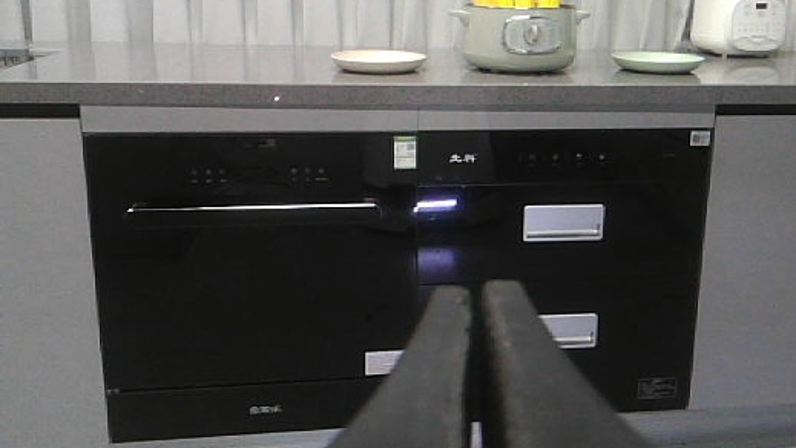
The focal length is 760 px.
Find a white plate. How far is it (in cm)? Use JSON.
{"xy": [356, 60], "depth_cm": 158.3}
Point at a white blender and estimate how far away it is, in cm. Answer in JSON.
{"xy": [738, 8], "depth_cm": 189.4}
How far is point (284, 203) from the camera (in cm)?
142.1
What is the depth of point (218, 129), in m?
1.371
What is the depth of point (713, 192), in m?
1.544
